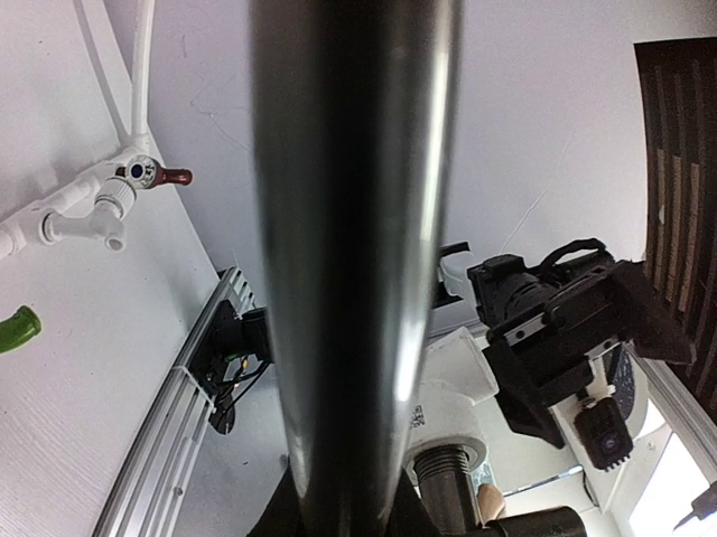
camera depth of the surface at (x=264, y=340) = 588 mm
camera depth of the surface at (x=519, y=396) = 195 mm
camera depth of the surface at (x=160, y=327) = 508 mm
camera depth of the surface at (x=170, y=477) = 393 mm
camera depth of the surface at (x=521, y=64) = 574 mm
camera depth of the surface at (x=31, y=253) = 309 mm
